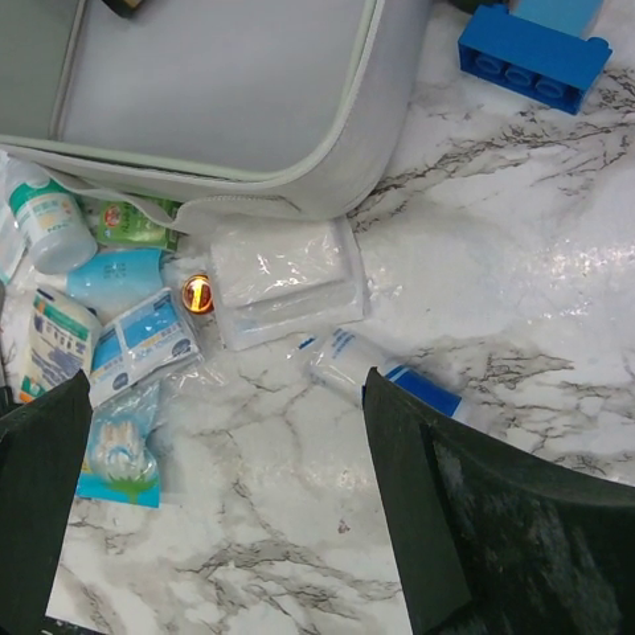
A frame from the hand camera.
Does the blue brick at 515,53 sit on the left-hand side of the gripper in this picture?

No.

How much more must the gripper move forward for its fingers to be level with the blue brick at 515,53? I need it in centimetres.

16.9cm.

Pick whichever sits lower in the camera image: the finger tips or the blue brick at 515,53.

The finger tips.

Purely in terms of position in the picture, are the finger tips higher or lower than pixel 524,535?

Higher.

